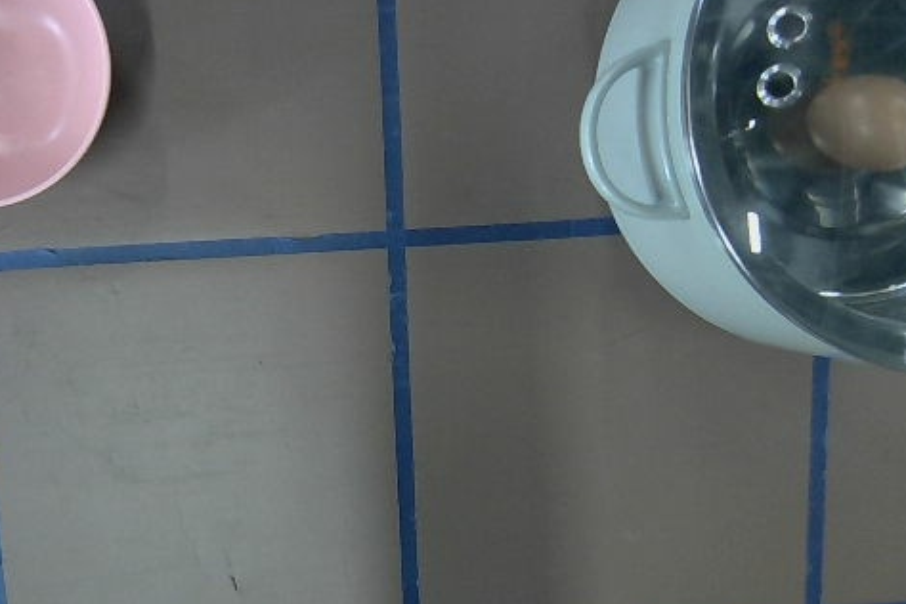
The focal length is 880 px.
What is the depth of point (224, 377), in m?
0.499
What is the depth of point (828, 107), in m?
0.422
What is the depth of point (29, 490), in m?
0.506
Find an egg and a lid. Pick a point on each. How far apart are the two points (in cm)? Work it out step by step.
Egg: at (868, 121), depth ≈ 41.6 cm
Lid: at (809, 111), depth ≈ 43.2 cm
Offset across the image ≈ 2.1 cm
Depth offset = 43.2 − 41.6 = 1.6 cm
Straight-line distance = √(offset across the image² + depth offset²) = √(2.1² + 1.6²) = 2.6 cm
